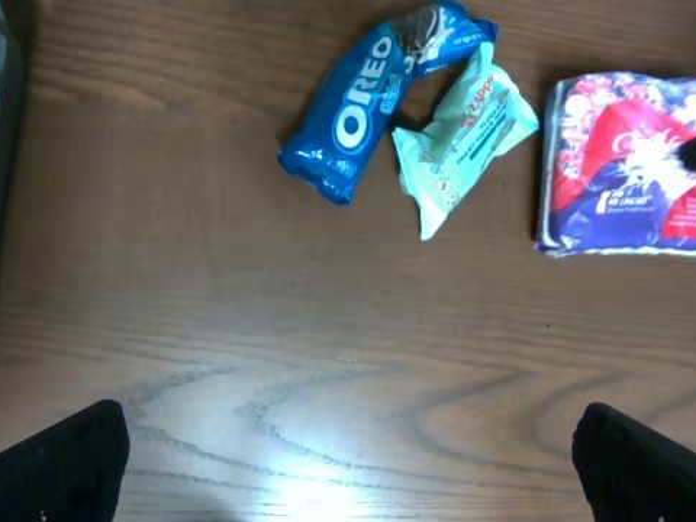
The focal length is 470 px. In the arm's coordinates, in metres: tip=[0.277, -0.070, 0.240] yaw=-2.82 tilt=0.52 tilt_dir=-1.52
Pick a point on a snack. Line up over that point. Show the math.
Snack: at (485, 121)
Where the gripper would land: (296, 321)
Gap right in the image ≈ 0.122 m
Gap up in the image ≈ 0.139 m
Image right, in the arm's axes = (cos(yaw), sin(yaw)) = (cos(-2.82), sin(-2.82)) = (-0.949, -0.316)
Image up, in the arm's axes = (-sin(yaw), cos(yaw)) = (0.316, -0.949)
Move = gap right * image right + gap up * image up = 0.122 * (-0.949, -0.316) + 0.139 * (0.316, -0.949) = (-0.072, -0.170) m
Goal = tip + move = (0.277, -0.070) + (-0.072, -0.170) = (0.205, -0.240) m
Distance to move = sqrt((-0.072)^2 + (-0.170)^2) = 0.185 m
Already lined up (within 0.02 m)? 0.185 >= 0.02, so no
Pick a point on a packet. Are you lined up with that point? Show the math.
Packet: at (627, 203)
Where the gripper would land: (296, 321)
Gap right in the image ≈ 0.215 m
Gap up in the image ≈ 0.083 m
Image right, in the arm's axes = (cos(yaw), sin(yaw)) = (cos(-2.82), sin(-2.82)) = (-0.949, -0.316)
Image up, in the arm's axes = (-sin(yaw), cos(yaw)) = (0.316, -0.949)
Move = gap right * image right + gap up * image up = 0.215 * (-0.949, -0.316) + 0.083 * (0.316, -0.949) = (-0.178, -0.147) m
Goal = tip + move = (0.277, -0.070) + (-0.178, -0.147) = (0.099, -0.217) m
Distance to move = sqrt((-0.178)^2 + (-0.147)^2) = 0.231 m
Lined up (within 0.02 m)? 0.231 >= 0.02, so no
